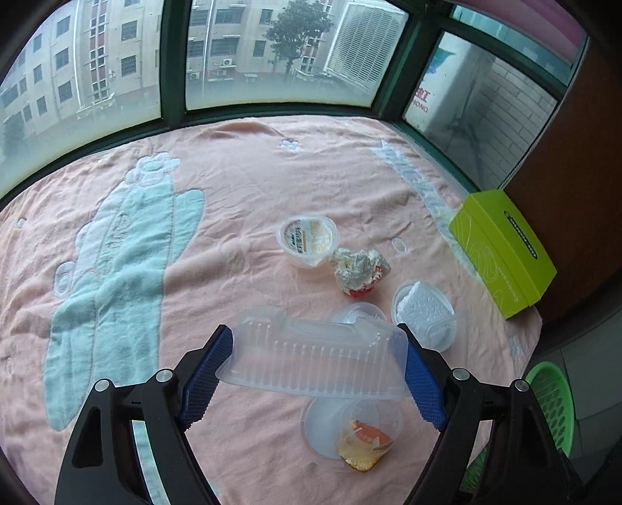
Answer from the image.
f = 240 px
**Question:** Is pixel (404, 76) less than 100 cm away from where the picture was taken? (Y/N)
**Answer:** Y

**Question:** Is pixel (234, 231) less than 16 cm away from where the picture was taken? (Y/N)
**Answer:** N

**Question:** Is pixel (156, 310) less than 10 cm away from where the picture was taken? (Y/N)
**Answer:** N

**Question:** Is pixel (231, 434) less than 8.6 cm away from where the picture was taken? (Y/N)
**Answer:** N

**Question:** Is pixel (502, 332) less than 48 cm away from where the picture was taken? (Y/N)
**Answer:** Y

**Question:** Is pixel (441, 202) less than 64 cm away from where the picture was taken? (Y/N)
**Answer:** Y

